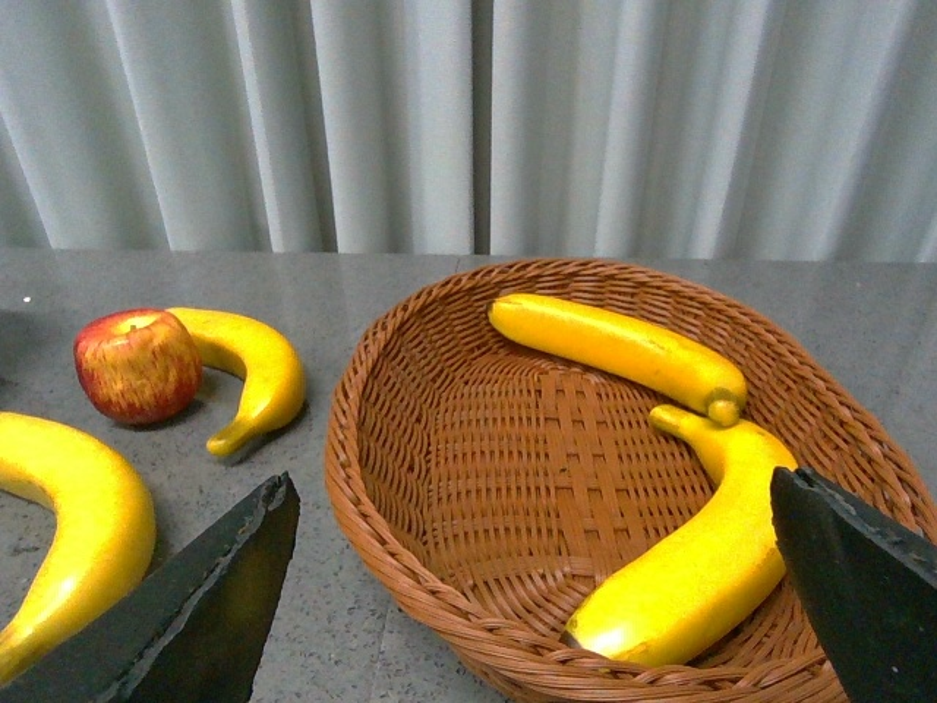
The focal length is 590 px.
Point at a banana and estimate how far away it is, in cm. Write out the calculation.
Location: (622, 344)
Edges: (499, 297), (746, 398)
Apparent span = √((746 − 499)² + (398 − 297)²) = 267 px
Real span ≈ 17.5 cm
Distance from the camera = focal length × real span ÷ apparent span = 590 × 17.5 ÷ 267 = 38.7 cm
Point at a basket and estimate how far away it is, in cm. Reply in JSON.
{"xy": [499, 472], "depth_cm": 32.5}
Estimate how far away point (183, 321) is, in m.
0.43
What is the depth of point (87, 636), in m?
0.07
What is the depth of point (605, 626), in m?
0.21
